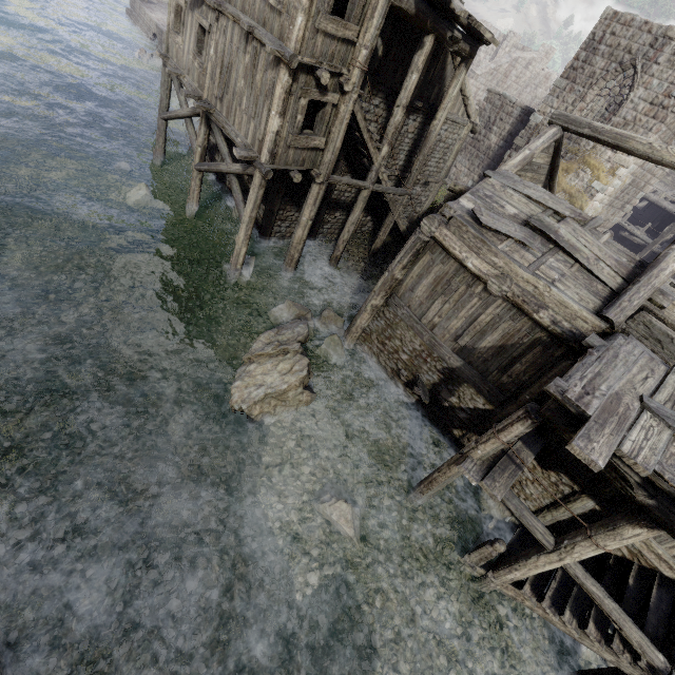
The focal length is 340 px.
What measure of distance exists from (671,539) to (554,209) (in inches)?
309

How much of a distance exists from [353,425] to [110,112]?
22.8 meters

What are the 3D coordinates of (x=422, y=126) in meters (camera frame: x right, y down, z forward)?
(3.91, -9.75, 15.56)

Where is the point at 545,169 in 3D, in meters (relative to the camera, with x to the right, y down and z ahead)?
(7.23, -5.84, 11.72)

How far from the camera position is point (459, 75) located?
1200 cm

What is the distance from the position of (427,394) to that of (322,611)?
601cm

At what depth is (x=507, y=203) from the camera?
9.01 metres

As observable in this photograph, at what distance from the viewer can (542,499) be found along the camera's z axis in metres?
8.83

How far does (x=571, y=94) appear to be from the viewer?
17.9m

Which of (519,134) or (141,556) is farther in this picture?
(519,134)

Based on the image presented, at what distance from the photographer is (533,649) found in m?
7.54

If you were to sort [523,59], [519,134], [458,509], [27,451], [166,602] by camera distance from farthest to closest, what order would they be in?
[523,59], [519,134], [458,509], [27,451], [166,602]

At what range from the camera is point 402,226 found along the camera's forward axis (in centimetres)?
1642

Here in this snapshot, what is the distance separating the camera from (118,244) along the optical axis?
1246cm

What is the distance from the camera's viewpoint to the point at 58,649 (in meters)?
5.36

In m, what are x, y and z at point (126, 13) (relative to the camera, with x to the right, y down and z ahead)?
(-22.01, -33.75, 35.12)

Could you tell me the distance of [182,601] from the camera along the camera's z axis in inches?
247

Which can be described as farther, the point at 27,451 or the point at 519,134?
the point at 519,134

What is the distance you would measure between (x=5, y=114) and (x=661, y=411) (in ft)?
84.8

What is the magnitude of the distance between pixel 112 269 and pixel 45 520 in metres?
7.99

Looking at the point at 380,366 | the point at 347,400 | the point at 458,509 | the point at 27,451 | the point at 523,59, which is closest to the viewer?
the point at 27,451

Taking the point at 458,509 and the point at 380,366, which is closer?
the point at 458,509

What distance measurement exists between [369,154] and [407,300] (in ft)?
19.6
